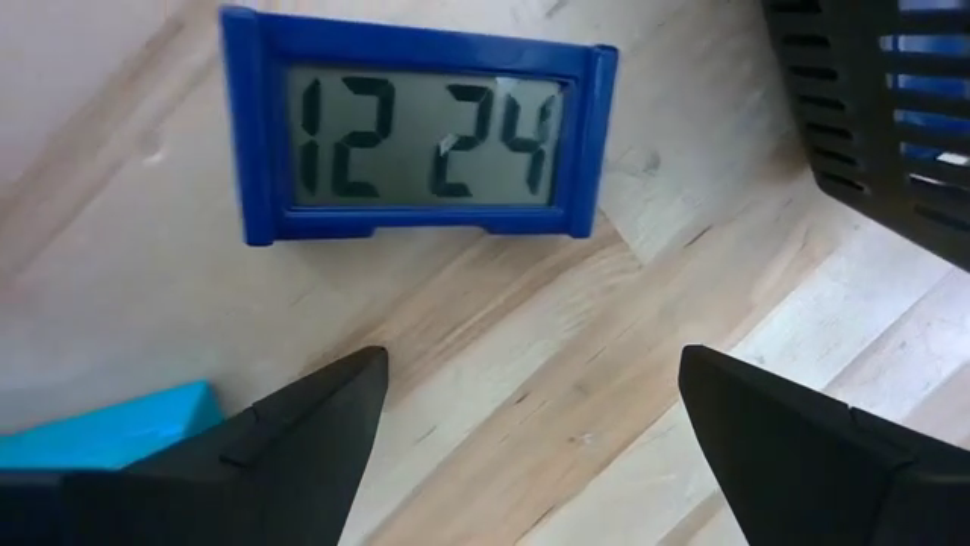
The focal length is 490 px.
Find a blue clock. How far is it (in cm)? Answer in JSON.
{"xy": [416, 128], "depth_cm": 8.2}
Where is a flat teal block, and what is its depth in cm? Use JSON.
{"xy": [100, 428], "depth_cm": 8.9}
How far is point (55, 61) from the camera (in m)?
0.075
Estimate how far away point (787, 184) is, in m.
0.123
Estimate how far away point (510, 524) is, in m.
0.139
